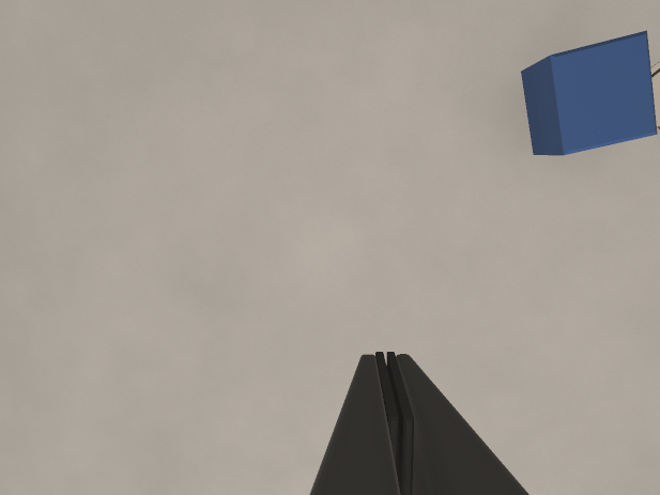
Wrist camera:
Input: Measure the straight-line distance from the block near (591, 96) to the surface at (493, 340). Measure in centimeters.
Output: I get 11.2 cm.
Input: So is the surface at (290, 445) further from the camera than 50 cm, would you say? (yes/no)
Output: no
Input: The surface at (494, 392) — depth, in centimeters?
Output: Approximately 21.5 cm.
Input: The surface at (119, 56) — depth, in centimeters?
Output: Roughly 19.8 cm.
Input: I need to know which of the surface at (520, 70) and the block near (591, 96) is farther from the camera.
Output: The surface at (520, 70) is more distant.
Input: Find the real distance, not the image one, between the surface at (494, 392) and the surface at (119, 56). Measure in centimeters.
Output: I get 23.5 cm.
